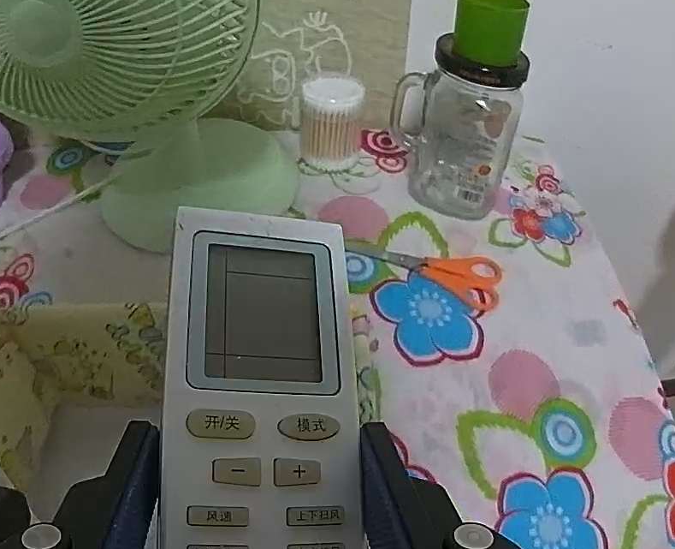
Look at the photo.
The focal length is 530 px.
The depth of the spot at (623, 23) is 17.9in.
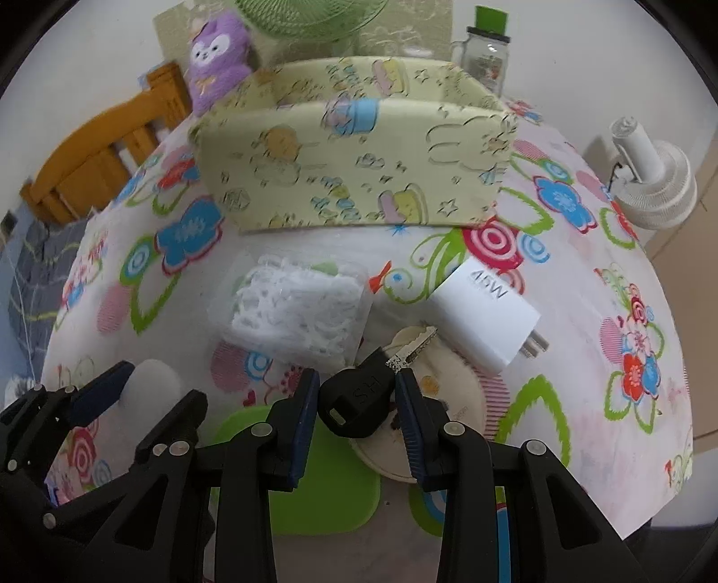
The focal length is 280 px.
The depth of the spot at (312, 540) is 4.2in.
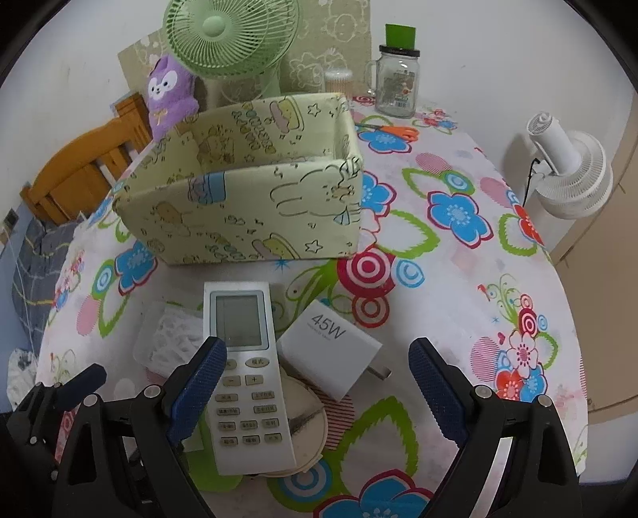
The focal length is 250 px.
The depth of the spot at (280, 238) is 7.1in.
